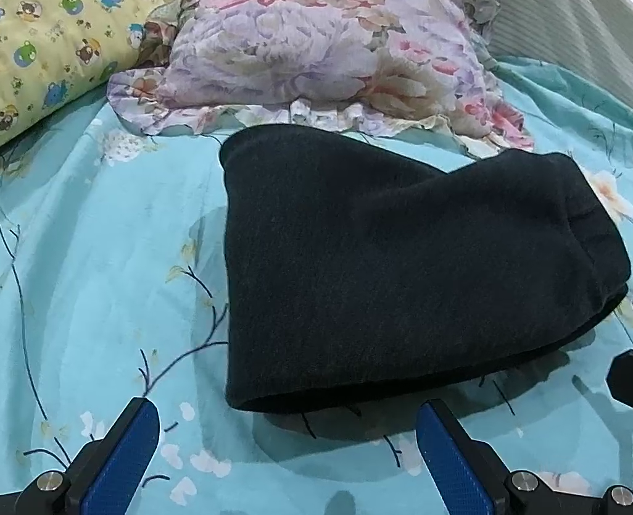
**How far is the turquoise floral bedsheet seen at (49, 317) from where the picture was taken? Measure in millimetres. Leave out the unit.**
186

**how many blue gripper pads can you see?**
There are two blue gripper pads in view.

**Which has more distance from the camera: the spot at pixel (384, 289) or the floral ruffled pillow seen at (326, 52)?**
floral ruffled pillow seen at (326, 52)

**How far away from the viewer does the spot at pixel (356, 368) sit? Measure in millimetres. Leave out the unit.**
137

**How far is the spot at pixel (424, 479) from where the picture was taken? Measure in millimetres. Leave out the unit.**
148

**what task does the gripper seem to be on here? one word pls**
Folding

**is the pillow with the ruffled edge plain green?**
No, it's floral, mostly pink and lilac.

